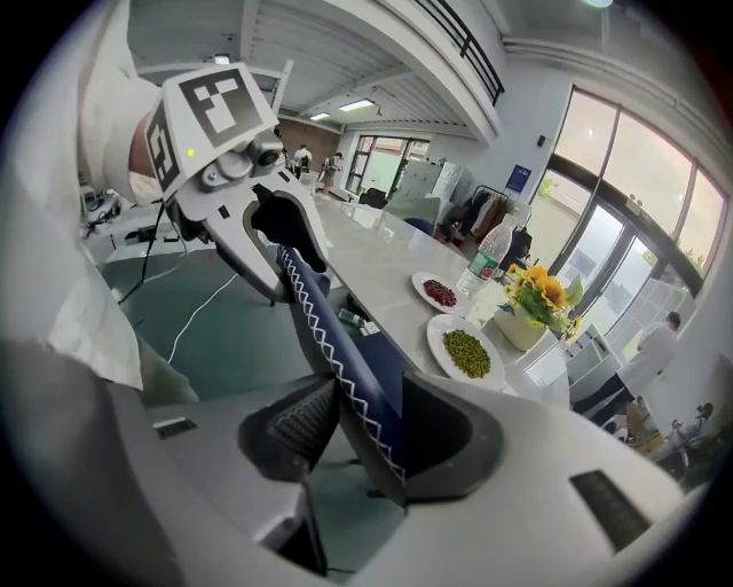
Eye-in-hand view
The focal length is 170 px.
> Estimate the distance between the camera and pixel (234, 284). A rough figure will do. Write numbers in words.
One thousand one hundred twenty-five millimetres.
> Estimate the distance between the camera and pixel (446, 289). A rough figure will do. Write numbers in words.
Three hundred ninety-three millimetres.
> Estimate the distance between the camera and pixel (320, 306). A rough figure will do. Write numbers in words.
One hundred thirty-one millimetres.
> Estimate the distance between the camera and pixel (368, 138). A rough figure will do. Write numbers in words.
Four thousand nine hundred fourteen millimetres.
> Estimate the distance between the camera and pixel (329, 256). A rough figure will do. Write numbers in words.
Three hundred seventy-five millimetres.
